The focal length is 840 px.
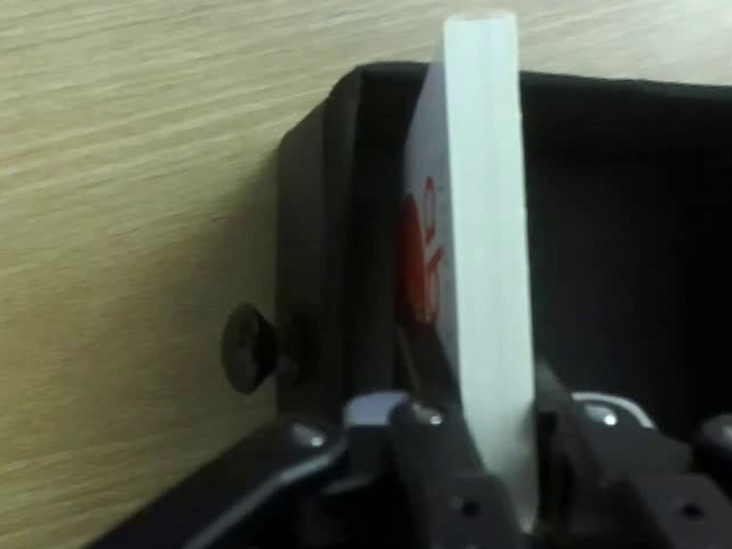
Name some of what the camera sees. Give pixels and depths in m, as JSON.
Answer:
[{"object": "small round black knob", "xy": [249, 348], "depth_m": 0.211}]

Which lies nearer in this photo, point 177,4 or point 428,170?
point 428,170

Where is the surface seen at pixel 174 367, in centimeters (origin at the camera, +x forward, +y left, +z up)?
(24.6, 5.7, -2.8)

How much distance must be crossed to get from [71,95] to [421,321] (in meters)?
0.136

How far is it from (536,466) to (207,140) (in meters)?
0.156

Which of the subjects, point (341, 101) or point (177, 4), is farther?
point (177, 4)

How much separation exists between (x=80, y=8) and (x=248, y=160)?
0.219 feet

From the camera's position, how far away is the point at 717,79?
0.319 m

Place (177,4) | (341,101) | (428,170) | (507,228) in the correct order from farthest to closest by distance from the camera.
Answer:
1. (177,4)
2. (341,101)
3. (428,170)
4. (507,228)

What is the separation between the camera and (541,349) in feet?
0.916

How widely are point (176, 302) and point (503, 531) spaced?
6.71 inches

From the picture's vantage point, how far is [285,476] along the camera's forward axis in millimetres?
110

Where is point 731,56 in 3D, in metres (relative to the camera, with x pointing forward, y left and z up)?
(0.322, -0.136, 0.081)

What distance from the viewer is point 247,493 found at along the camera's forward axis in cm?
10.6

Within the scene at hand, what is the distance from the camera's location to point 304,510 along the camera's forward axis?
11.4 cm

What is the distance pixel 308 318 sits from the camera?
0.702 ft

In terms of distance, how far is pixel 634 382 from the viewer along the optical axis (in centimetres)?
28.9

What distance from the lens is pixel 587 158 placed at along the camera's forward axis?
0.291 metres
